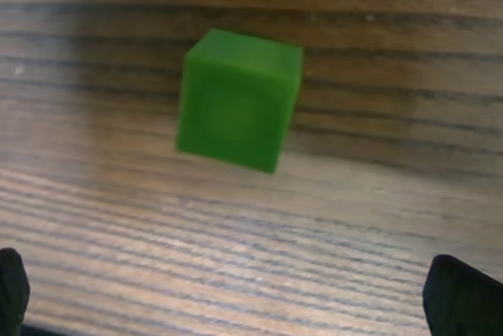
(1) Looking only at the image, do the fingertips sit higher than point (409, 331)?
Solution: yes
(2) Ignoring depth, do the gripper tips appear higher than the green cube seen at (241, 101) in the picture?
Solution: no
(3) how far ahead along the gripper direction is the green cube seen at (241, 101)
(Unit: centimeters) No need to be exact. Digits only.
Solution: 2
